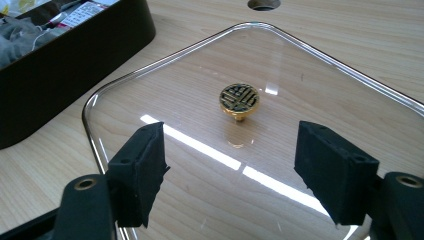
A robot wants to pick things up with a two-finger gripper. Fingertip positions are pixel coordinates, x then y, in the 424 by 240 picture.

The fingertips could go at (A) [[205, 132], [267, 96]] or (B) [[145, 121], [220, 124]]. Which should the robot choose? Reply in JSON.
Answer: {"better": "A", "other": "finger_hits_object"}

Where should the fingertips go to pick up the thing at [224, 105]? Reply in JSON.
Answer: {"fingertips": [[208, 115], [270, 114]]}

